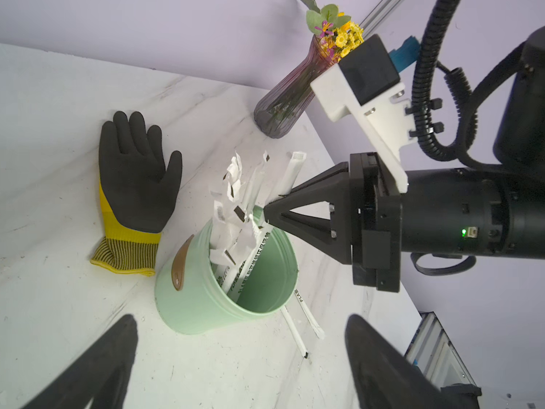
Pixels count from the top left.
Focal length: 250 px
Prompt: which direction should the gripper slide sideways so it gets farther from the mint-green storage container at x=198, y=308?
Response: right

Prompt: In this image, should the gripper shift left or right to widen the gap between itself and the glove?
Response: right

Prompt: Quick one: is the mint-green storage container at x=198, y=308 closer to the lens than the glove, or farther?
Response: closer

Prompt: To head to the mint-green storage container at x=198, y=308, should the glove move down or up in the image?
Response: down

